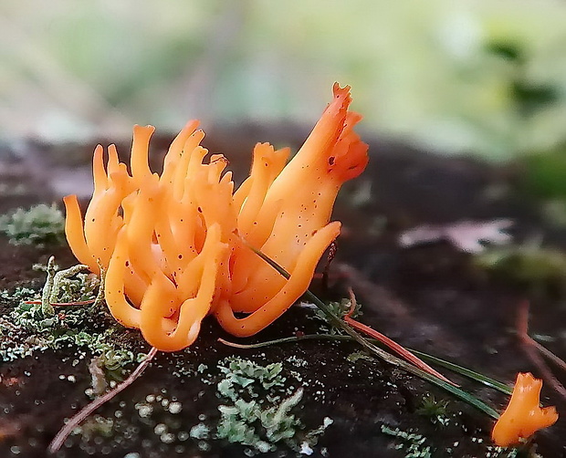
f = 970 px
Prompt: I'd like to know the width of the pale green lichen at (260, 408).
A) 0.021 m
B) 0.011 m
Response: B

Prompt: Can u tell how long the thin twig at (378, 349) is
A) 0.043 m
B) 0.095 m
C) 0.206 m
Response: A

Prompt: How much jaw opening does the thin twig at (378, 349) require?
Response: 0.001 m.

Prompt: 0.02 m of clearance, enough for the orange coral fungus at (212, 229)?
A) Yes
B) No
Response: B

